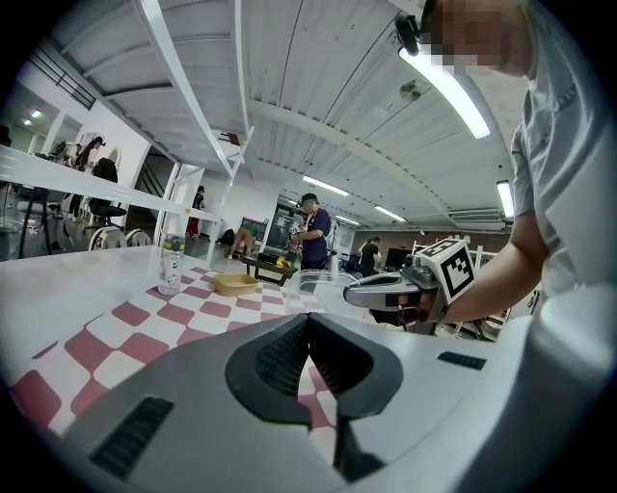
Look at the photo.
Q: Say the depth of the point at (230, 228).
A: 454.3 centimetres
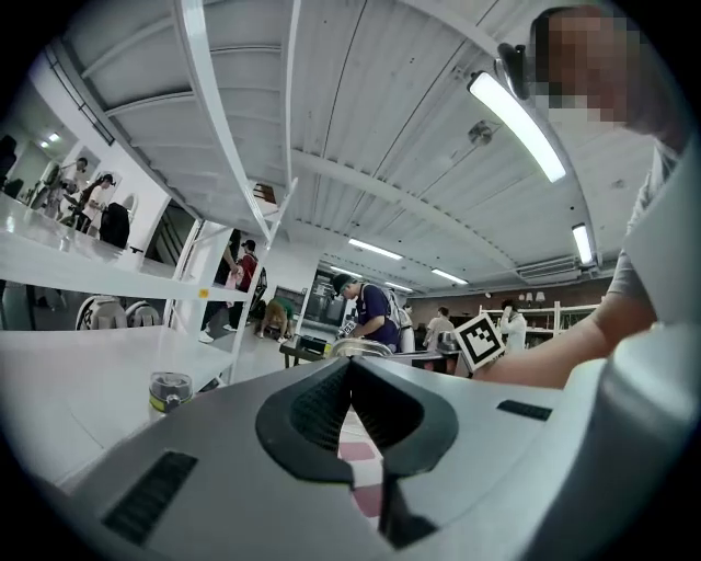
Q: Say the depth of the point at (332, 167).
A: 192.6 centimetres
